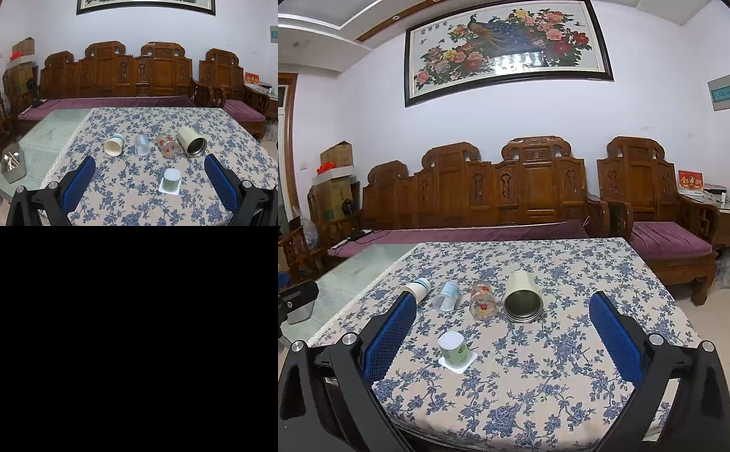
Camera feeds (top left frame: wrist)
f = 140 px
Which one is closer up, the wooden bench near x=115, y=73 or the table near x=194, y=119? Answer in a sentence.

Measured from the camera, the closer of the wooden bench near x=115, y=73 and the table near x=194, y=119 is the table.

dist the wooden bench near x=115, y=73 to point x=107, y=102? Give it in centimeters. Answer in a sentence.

Measured in 3D, the distance from the wooden bench near x=115, y=73 to point x=107, y=102 is 38.6 cm.

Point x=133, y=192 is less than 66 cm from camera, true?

yes

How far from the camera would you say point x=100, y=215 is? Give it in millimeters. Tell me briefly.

The distance between the lens and point x=100, y=215 is 277 mm.

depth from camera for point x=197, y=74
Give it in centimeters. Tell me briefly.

The distance from the camera to point x=197, y=74 is 156.2 cm.

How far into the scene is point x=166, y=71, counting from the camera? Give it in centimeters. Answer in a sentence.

In this image, the depth of point x=166, y=71 is roughly 151.9 cm.

